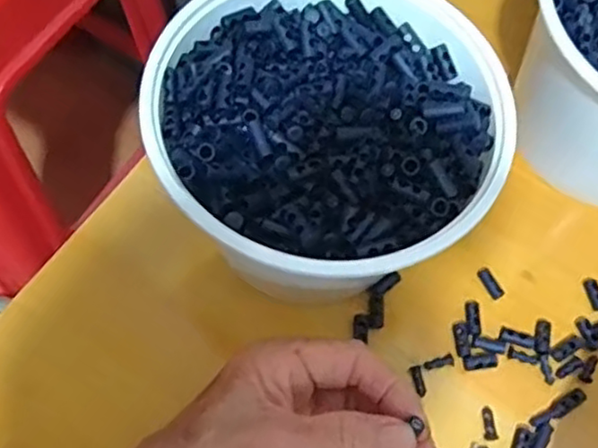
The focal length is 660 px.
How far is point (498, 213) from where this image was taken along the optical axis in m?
0.410

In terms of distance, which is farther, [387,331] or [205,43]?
[387,331]

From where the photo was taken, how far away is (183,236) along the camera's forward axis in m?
0.385

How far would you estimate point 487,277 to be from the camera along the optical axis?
391 mm

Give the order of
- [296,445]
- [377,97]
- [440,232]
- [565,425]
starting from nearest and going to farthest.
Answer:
[296,445] → [440,232] → [377,97] → [565,425]

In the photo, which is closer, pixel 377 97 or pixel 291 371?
pixel 291 371

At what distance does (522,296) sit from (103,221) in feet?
0.816

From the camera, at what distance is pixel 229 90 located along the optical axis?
1.000ft

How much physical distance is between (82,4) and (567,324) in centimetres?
48.0

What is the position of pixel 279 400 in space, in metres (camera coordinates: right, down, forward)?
(-0.008, 0.075, 0.281)

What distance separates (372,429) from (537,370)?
0.141 metres

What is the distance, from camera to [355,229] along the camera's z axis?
0.288m

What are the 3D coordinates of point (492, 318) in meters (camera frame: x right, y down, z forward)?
(0.111, 0.054, 0.381)

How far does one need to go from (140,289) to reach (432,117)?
7.44 inches

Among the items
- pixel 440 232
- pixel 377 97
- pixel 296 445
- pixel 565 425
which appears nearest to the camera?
pixel 296 445

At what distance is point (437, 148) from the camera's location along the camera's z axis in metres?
0.299

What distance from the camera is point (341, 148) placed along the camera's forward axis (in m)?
0.300

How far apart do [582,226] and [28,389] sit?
33.7 centimetres

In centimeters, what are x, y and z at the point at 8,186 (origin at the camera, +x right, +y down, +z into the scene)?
(-28.1, -3.6, 63.8)

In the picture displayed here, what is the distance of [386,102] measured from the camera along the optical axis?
0.316m

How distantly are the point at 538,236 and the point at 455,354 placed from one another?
0.095 meters

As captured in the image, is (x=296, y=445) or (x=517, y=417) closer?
(x=296, y=445)

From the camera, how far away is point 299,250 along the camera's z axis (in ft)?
0.913
